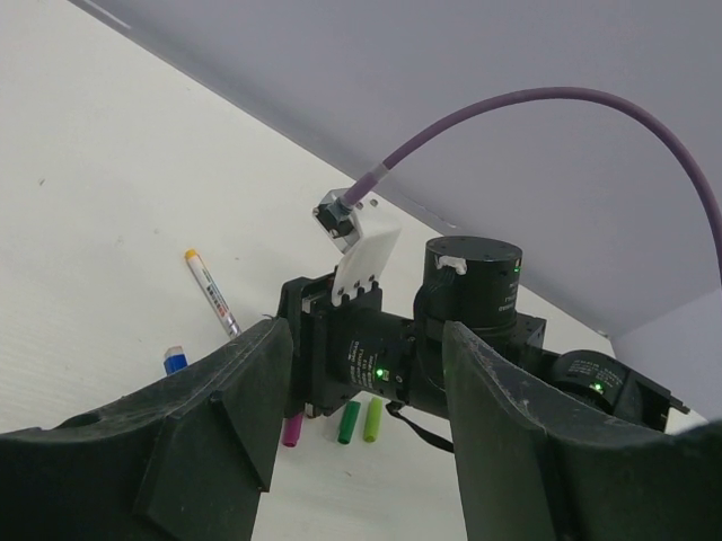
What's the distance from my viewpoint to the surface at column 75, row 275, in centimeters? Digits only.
36.7
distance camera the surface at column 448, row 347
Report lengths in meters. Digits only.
0.129
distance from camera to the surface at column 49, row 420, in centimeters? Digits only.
30.8
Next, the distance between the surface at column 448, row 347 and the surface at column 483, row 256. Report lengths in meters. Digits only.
0.143
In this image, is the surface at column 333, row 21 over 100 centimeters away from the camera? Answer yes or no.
No.
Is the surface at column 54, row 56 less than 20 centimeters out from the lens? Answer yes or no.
No.
